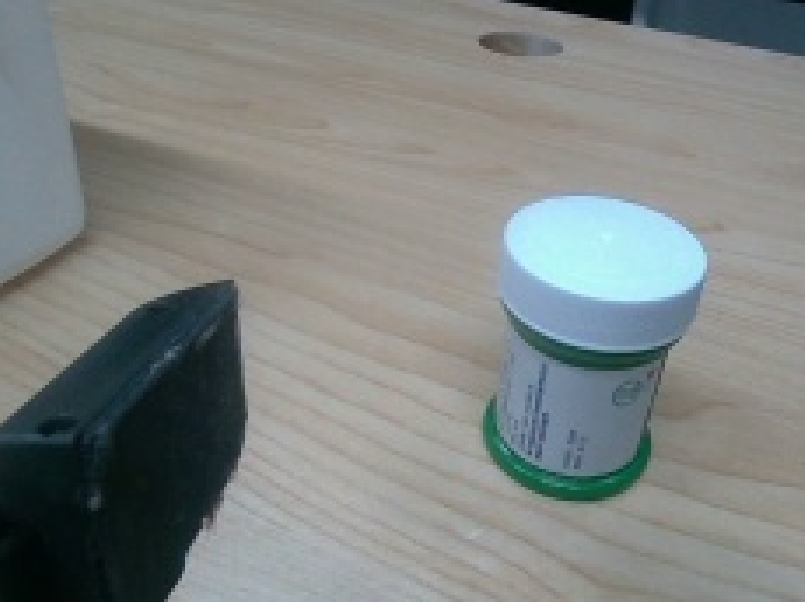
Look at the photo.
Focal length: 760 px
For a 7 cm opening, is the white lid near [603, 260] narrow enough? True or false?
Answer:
true
